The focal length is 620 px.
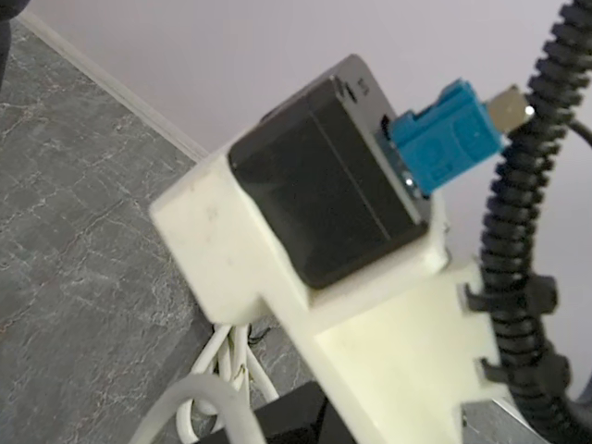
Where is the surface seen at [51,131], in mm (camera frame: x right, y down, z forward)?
(-174, -60, 430)

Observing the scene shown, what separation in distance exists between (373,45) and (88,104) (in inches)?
8.64

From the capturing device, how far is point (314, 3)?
0.466 metres

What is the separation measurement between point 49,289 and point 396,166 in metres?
0.295

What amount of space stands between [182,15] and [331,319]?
1.435 feet

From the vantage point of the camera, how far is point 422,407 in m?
0.119

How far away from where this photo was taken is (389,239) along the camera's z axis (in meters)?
0.106

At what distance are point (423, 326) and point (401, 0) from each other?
0.373 m

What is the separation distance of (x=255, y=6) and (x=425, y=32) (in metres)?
0.130

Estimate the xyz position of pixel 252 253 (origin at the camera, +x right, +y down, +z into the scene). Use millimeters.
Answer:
(-8, 5, 107)

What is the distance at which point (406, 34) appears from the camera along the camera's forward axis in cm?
45.6

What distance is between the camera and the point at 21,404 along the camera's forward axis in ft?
0.989

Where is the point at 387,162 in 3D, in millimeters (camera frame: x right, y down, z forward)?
(15, -9, 104)

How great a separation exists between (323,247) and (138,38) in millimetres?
457

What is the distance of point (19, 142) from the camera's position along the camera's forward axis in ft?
1.341

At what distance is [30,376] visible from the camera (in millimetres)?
312

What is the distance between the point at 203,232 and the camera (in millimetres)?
109

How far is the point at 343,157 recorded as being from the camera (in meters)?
0.102
